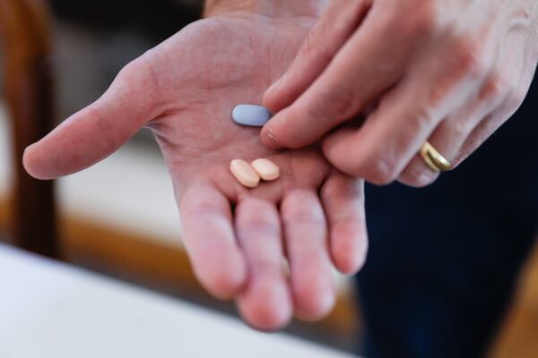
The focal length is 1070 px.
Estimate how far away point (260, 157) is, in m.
0.419
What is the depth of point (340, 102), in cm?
38.8
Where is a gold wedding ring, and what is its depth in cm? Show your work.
Position in the image: (434, 158)
Opposite edges: (422, 147), (446, 170)
Span in the image = sqrt((446 - 422)**2 + (170 - 147)**2) = 33 px
Physical span ~ 1.2 cm
Distance from the camera = focal length * physical span / span in the image = 1070 * 1.2 / 33 = 38.9 cm
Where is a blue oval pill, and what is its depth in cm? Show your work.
Position in the image: (251, 115)
Opposite edges: (231, 114), (271, 116)
Span in the image = sqrt((271 - 231)**2 + (116 - 114)**2) = 40 px
Physical span ~ 1.6 cm
Distance from the camera = focal length * physical span / span in the image = 1070 * 1.6 / 40 = 42.8 cm
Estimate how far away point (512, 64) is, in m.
0.392
